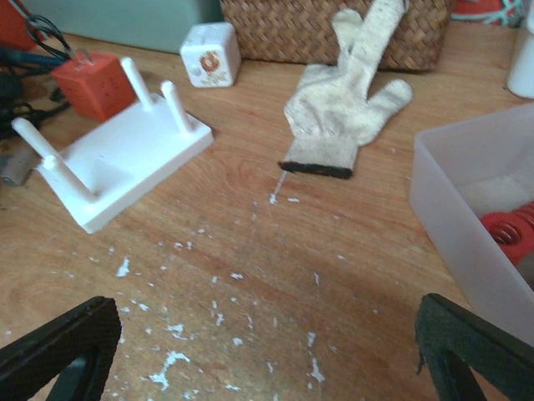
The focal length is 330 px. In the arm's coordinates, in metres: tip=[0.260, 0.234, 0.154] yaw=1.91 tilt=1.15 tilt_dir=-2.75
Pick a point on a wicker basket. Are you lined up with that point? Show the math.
Wicker basket: pixel (284, 31)
Going straight down, the gripper lands at: (297, 388)
Error right in the picture ~ 0.009 m, after correcting for the viewing angle (in raw pixels, the point is left of the landing spot)
Error up in the picture ~ 0.360 m
Picture right, in the arm's axes = (cos(yaw), sin(yaw)) = (cos(1.91), sin(1.91)) = (-0.333, 0.943)
Picture up, in the arm's axes = (-sin(yaw), cos(yaw)) = (-0.943, -0.333)
Move = error right * picture right + error up * picture up = 0.009 * (-0.333, 0.943) + 0.360 * (-0.943, -0.333) = (-0.342, -0.111) m
Target = tip + move = (0.260, 0.234) + (-0.342, -0.111) = (-0.082, 0.123) m
Length of the move = sqrt((-0.342)**2 + (-0.111)**2) = 0.360 m
Lined up (within 0.02 m)? 0.360 >= 0.02, so no
